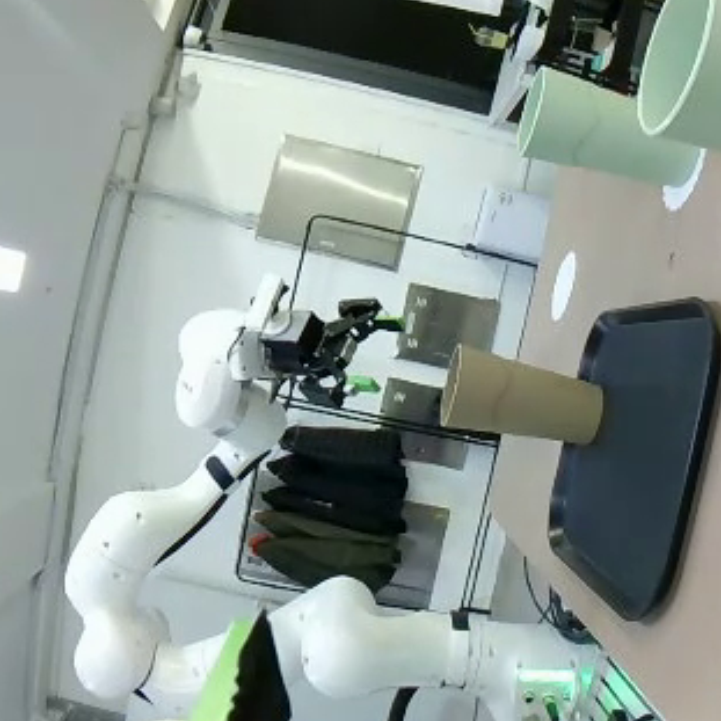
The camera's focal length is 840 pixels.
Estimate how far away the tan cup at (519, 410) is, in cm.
85.2
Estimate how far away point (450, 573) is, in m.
4.680
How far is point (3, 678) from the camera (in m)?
3.585
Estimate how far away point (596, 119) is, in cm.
70.9
